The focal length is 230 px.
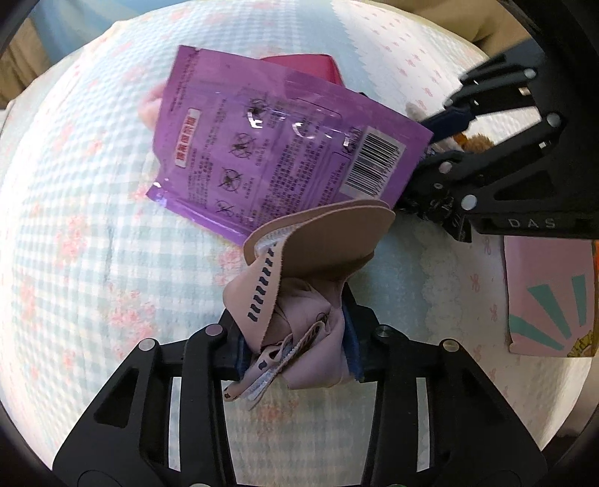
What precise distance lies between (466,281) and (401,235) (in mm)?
67

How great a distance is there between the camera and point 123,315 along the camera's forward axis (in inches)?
4.15

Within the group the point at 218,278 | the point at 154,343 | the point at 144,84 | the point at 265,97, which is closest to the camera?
the point at 154,343

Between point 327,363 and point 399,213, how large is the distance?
0.112 metres

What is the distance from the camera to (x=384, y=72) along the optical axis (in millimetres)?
195

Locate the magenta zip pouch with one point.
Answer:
(300, 66)

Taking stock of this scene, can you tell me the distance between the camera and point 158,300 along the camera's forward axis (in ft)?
0.369

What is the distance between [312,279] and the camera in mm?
96

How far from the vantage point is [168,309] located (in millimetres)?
112

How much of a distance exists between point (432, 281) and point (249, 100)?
152 millimetres

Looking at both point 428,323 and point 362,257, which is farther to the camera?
point 428,323

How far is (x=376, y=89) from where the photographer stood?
7.17 inches

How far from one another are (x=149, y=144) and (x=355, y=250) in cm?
16.7

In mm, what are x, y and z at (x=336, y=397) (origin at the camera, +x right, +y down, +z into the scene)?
(21, 95, 105)

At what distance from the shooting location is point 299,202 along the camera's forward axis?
11.3 centimetres

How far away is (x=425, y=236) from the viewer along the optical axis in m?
0.143

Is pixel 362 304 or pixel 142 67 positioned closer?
pixel 362 304

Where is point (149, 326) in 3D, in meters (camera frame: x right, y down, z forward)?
(-0.088, 0.056, 0.107)
